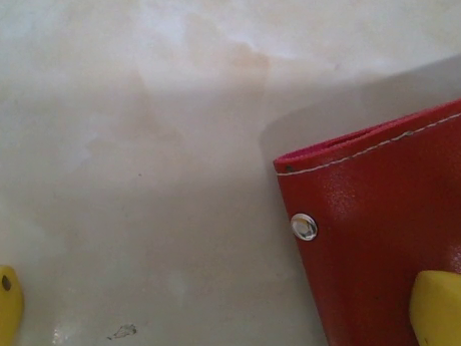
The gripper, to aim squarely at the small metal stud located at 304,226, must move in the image up.
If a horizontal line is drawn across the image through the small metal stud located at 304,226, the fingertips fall below it.
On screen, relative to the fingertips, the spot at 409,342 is lower.
